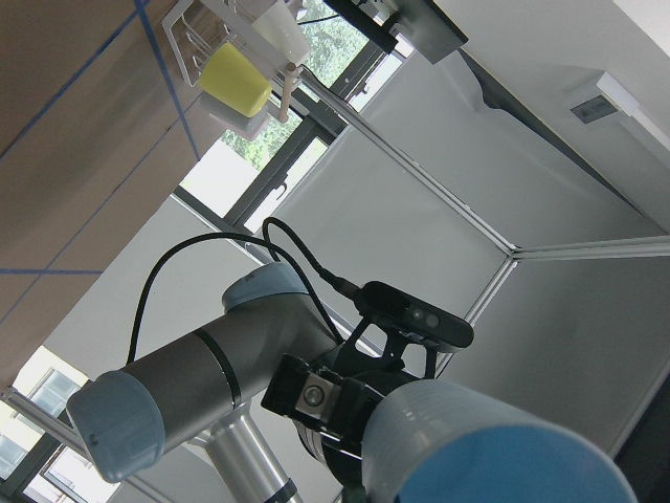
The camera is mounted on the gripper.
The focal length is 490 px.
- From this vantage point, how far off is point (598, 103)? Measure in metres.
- I'd estimate 2.45 m.
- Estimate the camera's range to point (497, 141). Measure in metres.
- Roughly 2.99 m from the viewpoint.
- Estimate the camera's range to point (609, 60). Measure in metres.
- Maybe 2.28 m.
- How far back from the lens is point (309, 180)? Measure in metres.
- Roughly 2.71 m.
